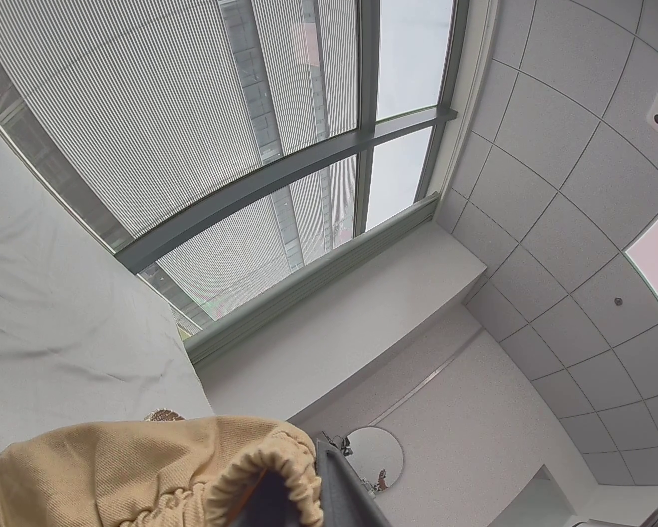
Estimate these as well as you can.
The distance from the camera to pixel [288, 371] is 1.89 m.
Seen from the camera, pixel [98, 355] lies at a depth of 0.50 m.
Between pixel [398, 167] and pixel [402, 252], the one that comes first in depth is pixel [398, 167].
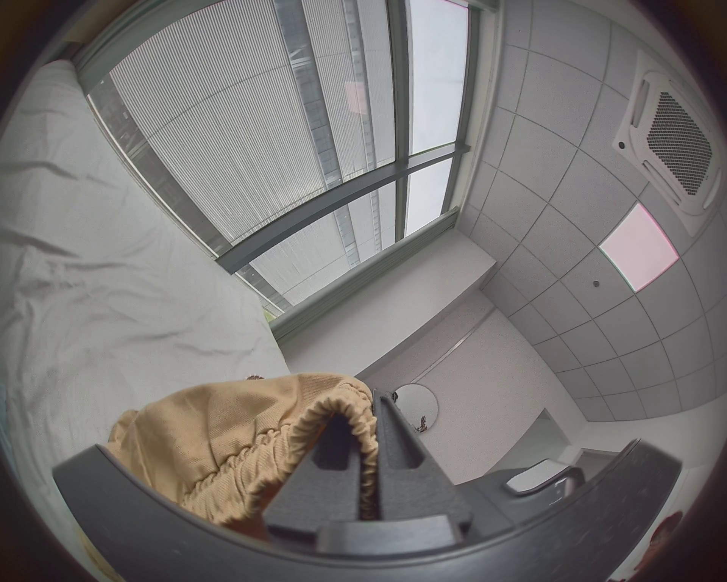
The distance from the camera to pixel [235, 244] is 1.24 m.
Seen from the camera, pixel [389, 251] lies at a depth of 2.12 m.
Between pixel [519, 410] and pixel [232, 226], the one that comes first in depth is pixel [232, 226].
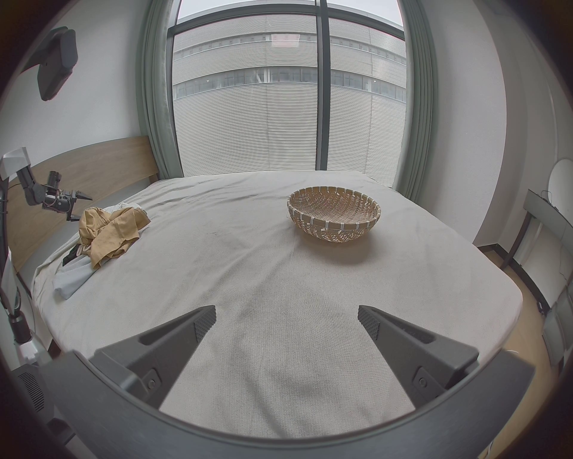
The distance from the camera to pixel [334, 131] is 1.20 m.
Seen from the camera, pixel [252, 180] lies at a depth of 1.00 m.
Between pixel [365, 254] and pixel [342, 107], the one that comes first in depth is pixel [365, 254].
